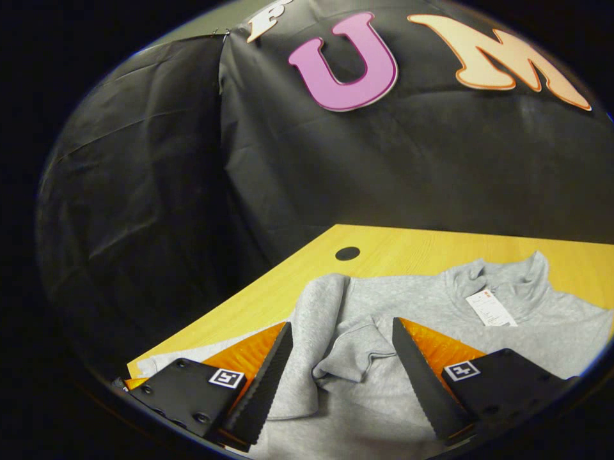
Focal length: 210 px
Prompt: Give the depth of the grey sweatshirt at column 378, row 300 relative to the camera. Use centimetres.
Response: 27.6

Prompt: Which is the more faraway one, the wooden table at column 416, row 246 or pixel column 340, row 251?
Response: pixel column 340, row 251

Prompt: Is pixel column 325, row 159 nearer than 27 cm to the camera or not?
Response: no

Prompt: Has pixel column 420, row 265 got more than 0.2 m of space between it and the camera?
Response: yes

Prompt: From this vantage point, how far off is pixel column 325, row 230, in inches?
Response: 26.0

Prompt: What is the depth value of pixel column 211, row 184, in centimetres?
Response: 74.7

